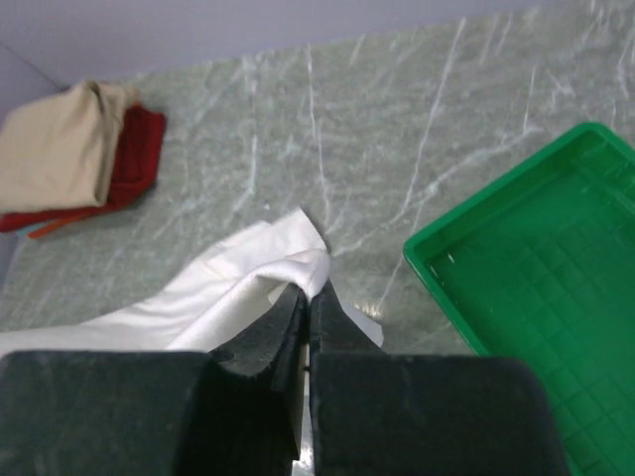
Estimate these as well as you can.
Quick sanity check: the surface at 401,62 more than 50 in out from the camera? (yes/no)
No
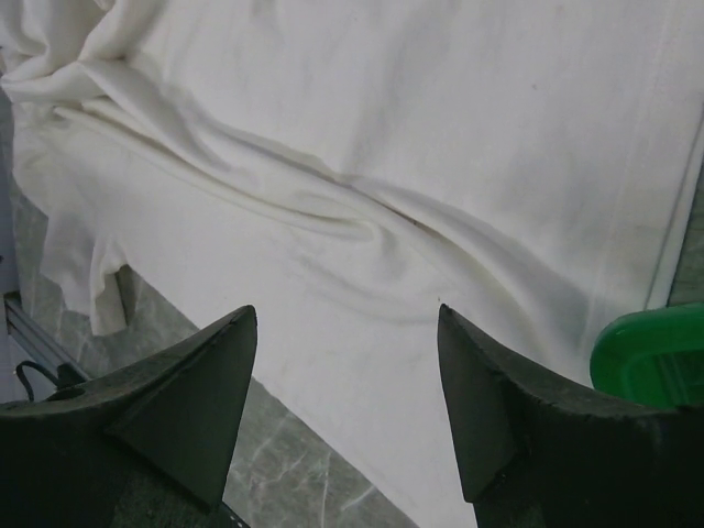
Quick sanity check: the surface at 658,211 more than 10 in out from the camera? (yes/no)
No
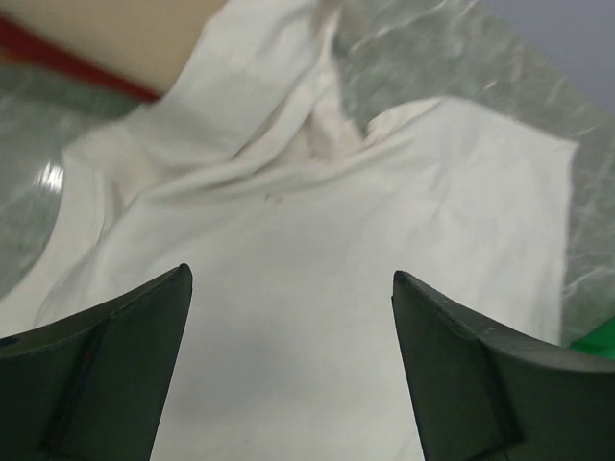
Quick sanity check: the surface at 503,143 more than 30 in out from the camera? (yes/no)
No
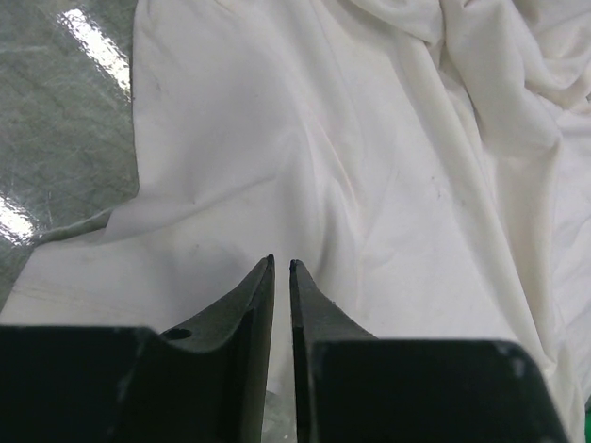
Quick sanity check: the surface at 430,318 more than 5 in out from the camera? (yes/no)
Yes
